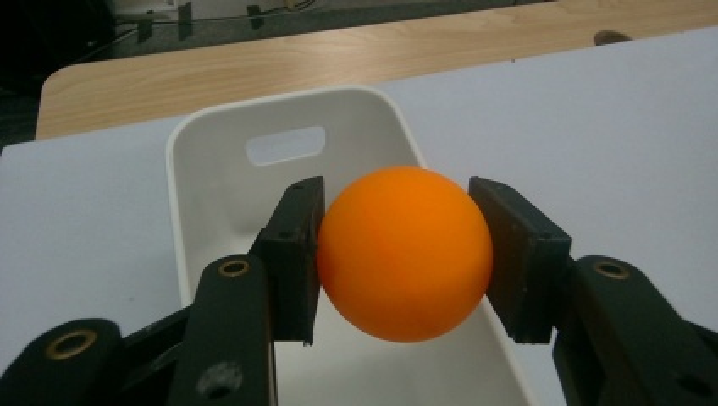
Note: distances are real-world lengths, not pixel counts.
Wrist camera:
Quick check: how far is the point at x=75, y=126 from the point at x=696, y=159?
49.9 cm
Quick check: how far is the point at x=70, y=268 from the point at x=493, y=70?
35.0 cm
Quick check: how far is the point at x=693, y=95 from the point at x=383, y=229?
39.6 cm
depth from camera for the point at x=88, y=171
25.2 cm
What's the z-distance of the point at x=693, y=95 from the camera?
32.7 cm
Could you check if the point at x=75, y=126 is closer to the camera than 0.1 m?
no
